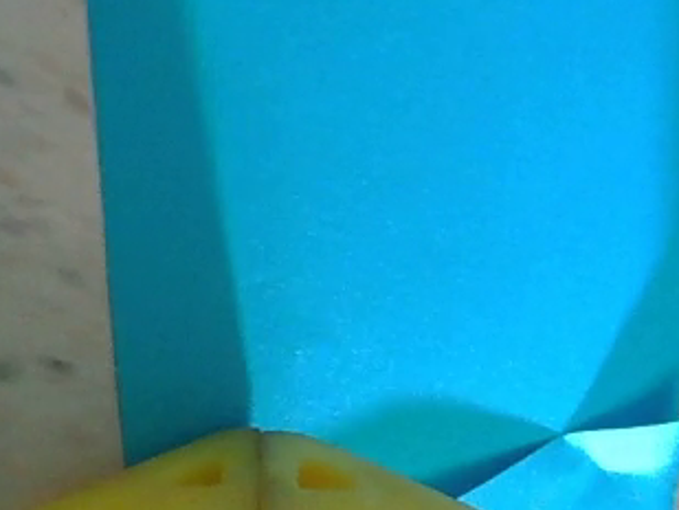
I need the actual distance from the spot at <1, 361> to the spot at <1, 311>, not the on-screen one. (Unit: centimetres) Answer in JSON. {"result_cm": 0.5}
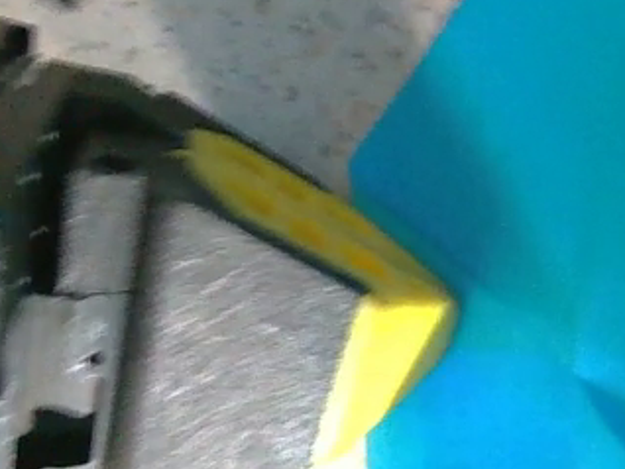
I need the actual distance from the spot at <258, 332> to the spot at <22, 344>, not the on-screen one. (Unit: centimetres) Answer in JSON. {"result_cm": 3.6}
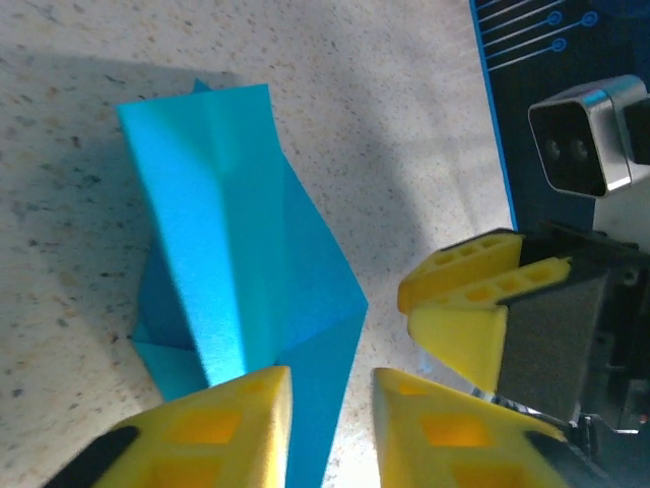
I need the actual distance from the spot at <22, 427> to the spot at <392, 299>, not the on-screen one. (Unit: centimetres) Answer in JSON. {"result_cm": 20.3}
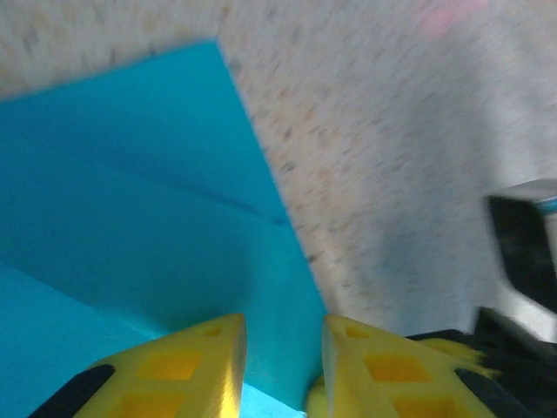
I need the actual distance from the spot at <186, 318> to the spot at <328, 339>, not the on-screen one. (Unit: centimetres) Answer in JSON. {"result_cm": 4.3}
